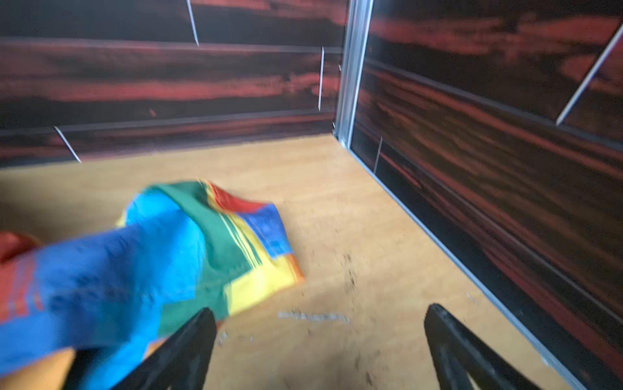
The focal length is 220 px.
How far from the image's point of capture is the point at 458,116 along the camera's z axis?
10.92 inches

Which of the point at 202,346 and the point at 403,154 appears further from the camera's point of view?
the point at 403,154

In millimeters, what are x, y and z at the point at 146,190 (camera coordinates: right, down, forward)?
(-172, -2, 218)

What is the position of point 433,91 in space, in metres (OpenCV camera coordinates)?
(0.164, -0.133, 0.305)

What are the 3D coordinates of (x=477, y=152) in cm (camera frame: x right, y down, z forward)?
(19.4, -4.5, 26.2)

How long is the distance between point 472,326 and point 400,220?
0.423ft

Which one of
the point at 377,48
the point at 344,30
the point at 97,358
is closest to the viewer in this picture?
the point at 97,358

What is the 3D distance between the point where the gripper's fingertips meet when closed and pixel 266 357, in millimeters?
109

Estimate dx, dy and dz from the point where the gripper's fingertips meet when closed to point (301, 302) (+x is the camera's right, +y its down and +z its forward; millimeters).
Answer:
(-13, 46, 109)

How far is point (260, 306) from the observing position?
198 mm

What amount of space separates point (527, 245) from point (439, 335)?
9.16 inches

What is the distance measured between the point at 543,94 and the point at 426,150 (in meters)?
0.14

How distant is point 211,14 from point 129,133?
23.6 centimetres

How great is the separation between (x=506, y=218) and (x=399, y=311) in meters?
0.16

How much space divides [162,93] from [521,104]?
1.627 feet

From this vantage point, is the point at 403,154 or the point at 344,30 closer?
the point at 403,154

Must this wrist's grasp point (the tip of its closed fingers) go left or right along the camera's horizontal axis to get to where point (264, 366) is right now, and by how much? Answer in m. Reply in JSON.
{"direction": "left", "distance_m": 0.039}

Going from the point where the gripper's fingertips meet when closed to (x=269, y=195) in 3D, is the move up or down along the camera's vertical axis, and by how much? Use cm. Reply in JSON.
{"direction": "up", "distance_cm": 4.7}

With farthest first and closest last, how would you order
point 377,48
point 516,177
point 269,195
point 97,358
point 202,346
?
point 377,48 > point 269,195 > point 516,177 > point 97,358 > point 202,346

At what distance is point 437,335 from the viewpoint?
0.258 ft

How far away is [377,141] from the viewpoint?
0.44 m

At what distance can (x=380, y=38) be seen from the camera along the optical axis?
15.24 inches

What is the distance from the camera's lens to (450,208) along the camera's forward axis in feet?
1.00

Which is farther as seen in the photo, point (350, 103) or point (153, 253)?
point (350, 103)

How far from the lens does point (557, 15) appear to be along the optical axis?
0.606 ft

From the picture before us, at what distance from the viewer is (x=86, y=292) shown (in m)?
0.13

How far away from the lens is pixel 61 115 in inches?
13.22
